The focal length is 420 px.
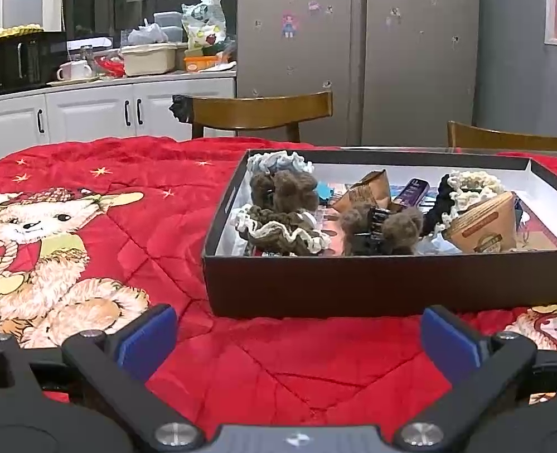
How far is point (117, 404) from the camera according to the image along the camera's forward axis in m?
0.069

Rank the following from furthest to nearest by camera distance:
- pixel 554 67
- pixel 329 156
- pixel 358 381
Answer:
pixel 554 67, pixel 329 156, pixel 358 381

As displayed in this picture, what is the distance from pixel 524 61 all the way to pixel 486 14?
0.317 metres

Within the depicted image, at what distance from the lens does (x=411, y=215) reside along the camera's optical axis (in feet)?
0.846

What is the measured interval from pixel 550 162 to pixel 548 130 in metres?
0.862

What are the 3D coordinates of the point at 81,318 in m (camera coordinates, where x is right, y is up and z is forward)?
(-0.123, -0.058, 0.237)

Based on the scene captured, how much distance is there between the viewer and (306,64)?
1396 millimetres

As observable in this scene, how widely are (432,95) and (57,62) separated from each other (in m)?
1.804

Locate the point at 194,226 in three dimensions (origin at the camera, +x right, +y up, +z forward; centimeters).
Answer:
(-7.3, 0.0, 35.8)

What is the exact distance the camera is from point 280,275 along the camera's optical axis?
0.233 m

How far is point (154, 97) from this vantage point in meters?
1.743

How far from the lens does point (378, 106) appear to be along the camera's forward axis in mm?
1470

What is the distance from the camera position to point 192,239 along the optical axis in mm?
338

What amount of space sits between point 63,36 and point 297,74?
1.361 m

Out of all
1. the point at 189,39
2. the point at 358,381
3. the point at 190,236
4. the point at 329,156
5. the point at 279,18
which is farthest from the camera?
the point at 189,39

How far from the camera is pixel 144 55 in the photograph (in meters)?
1.731

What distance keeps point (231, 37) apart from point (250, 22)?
1.971 ft

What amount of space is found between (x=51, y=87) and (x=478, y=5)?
6.357 feet

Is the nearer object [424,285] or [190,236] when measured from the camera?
[424,285]

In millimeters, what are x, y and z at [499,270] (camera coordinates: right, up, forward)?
(133, -27, 226)

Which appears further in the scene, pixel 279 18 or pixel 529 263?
pixel 279 18

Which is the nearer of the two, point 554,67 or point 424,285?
point 424,285

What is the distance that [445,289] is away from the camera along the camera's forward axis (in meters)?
0.232
